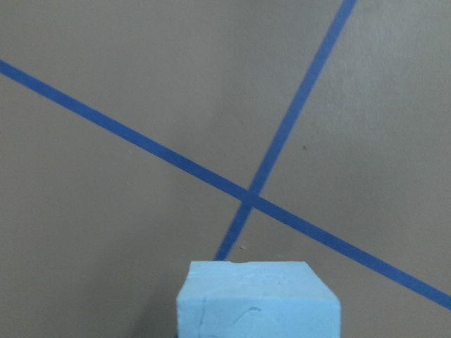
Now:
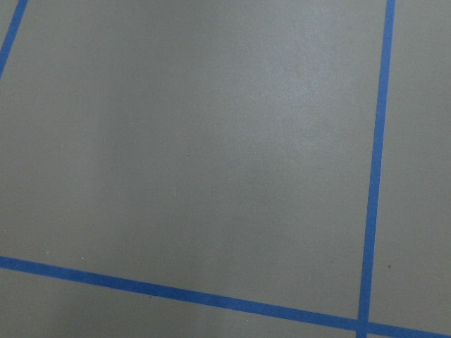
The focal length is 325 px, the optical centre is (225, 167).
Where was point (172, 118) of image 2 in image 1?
out of view
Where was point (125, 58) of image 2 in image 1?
out of view
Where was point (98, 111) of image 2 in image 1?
out of view
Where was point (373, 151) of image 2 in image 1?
[339, 18]
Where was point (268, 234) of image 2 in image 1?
[183, 74]
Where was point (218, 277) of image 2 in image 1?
[115, 100]
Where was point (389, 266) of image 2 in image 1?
[305, 148]
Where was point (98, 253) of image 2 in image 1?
[3, 40]
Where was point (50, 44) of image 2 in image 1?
out of view
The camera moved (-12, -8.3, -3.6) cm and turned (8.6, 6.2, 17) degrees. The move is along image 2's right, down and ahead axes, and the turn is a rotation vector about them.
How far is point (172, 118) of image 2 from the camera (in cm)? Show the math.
Match in image 1: out of view, so can't triangulate
Estimated depth: about 32.9 cm
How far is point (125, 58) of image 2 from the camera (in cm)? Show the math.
Match in image 1: out of view, so can't triangulate
Estimated depth: about 34.0 cm
